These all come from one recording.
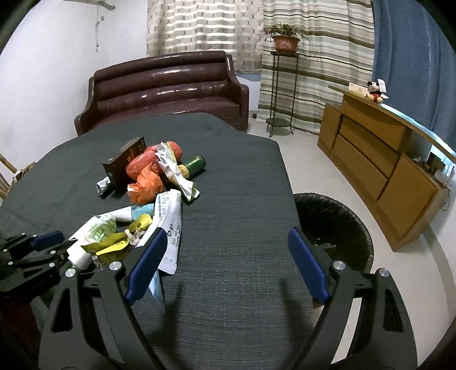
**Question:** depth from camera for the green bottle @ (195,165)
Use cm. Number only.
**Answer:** 24.9

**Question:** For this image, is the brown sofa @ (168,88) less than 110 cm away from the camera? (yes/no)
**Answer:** No.

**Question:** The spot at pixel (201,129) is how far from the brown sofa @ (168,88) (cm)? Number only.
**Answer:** 173.8

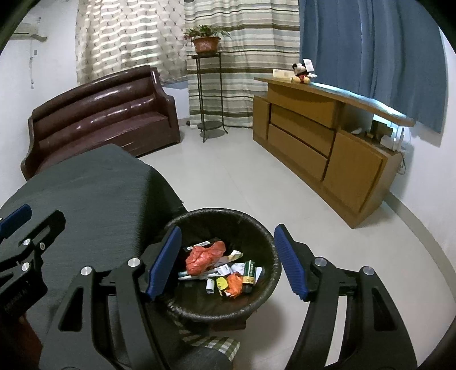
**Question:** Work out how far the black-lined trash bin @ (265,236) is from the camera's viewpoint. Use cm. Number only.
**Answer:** 32.0

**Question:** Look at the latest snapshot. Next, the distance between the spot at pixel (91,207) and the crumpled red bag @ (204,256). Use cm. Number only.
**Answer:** 23.1

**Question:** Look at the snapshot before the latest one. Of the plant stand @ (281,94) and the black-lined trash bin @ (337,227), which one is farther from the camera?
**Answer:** plant stand

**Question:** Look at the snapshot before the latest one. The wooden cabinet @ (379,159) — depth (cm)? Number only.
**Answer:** 78.1

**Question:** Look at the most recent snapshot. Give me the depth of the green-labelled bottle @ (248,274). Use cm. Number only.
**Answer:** 30.4

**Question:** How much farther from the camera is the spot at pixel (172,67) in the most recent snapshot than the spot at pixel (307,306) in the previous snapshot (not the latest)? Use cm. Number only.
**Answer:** 163.7

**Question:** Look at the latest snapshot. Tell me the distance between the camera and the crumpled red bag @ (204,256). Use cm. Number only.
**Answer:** 31.9

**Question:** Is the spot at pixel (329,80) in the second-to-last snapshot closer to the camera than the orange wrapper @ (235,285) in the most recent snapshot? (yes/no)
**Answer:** No.

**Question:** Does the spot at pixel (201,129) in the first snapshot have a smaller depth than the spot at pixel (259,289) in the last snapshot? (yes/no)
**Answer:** No.

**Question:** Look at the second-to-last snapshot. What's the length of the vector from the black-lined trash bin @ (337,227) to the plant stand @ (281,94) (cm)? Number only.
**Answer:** 185.3

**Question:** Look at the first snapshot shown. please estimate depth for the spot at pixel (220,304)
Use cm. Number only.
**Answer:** 11.5

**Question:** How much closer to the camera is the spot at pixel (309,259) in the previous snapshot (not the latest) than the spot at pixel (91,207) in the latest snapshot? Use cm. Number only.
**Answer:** 15.7

